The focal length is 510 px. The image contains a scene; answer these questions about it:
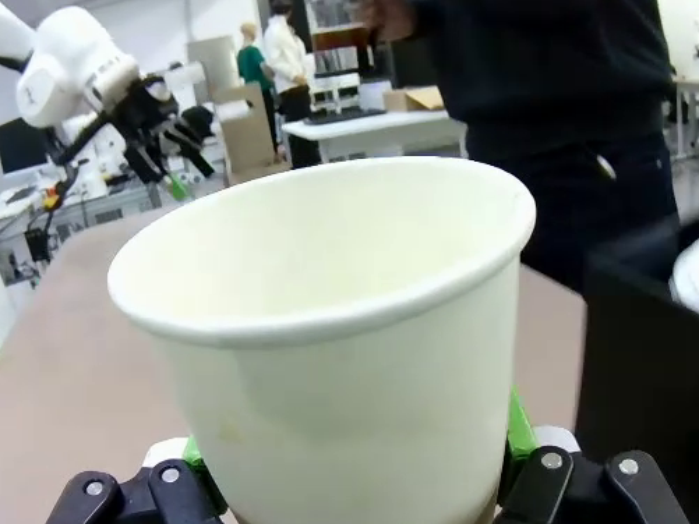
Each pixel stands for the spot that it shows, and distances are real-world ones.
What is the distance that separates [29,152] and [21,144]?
0.10m

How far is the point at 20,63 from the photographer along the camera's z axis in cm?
69.7

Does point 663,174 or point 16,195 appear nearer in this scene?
point 663,174

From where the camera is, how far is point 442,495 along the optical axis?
0.09 m

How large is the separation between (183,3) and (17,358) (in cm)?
647.7

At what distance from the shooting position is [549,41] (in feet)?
1.60

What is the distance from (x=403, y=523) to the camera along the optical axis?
8.6 cm

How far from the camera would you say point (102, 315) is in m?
0.57

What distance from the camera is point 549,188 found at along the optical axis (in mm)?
564

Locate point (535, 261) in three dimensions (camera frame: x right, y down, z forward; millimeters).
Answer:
(233, -1, 611)

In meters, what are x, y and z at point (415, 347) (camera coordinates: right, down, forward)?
(0.009, 0.012, 0.069)

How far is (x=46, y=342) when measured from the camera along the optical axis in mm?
521

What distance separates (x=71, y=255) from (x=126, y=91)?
1.256 feet

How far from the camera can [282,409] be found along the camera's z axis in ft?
0.23

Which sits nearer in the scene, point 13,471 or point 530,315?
point 13,471

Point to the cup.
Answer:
[329, 321]

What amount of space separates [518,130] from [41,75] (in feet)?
2.09

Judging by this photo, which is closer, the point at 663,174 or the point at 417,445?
the point at 417,445
